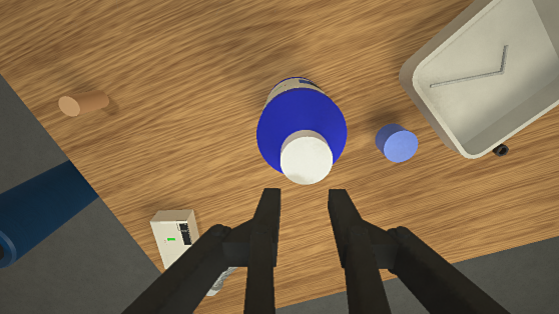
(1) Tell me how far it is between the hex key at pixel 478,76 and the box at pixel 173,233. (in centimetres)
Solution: ~39.4 cm
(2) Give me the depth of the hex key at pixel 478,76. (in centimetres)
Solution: Its depth is about 25.3 cm.
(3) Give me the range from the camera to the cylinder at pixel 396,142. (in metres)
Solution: Approximately 0.259 m.
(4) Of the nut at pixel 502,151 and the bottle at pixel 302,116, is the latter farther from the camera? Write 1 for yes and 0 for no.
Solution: 0
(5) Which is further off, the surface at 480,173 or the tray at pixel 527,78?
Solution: Probably the surface at 480,173.
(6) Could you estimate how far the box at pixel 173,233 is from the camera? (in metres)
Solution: 0.317 m, roughly.
